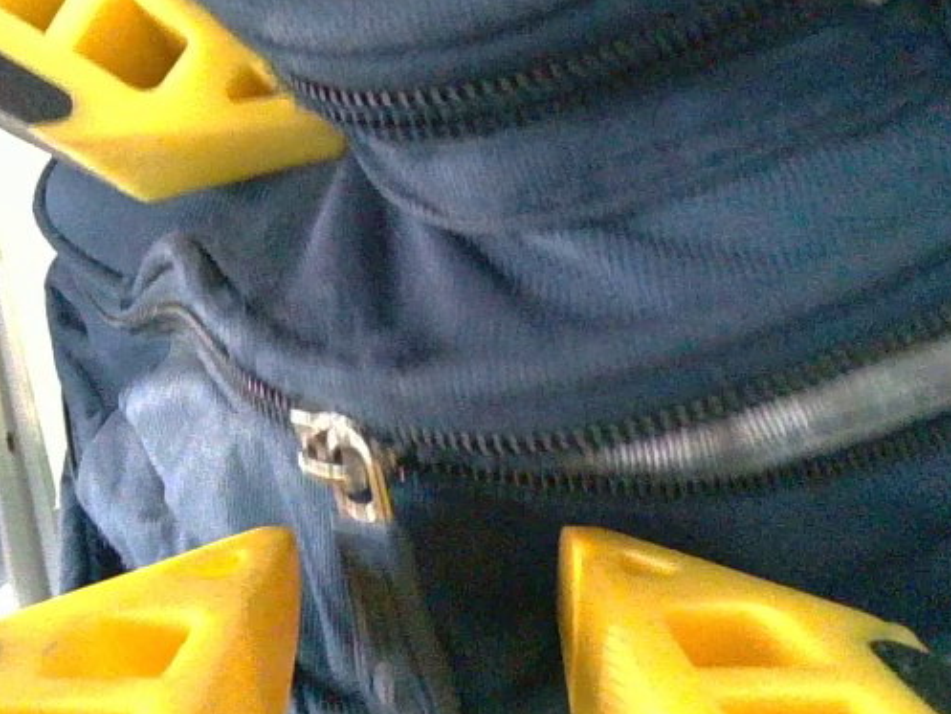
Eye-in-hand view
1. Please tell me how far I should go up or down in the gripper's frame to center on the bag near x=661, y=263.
4.1 centimetres up
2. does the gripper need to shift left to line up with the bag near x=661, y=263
nope
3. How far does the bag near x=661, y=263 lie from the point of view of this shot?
7.6 centimetres
